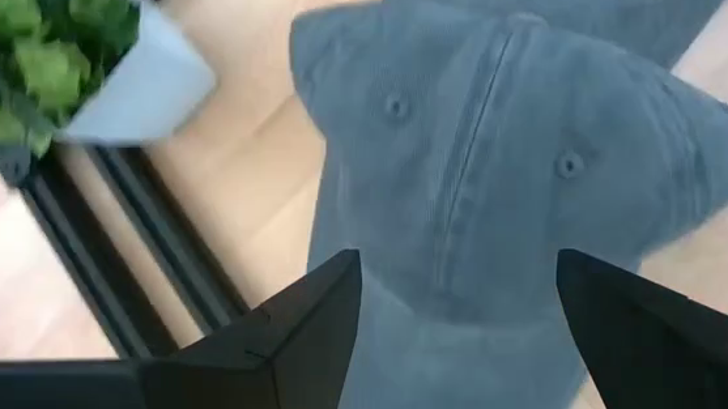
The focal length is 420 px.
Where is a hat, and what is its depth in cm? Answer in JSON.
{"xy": [523, 145], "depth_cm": 14.7}
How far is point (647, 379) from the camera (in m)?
0.071
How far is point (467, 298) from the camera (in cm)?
16.7
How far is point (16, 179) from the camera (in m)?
0.255
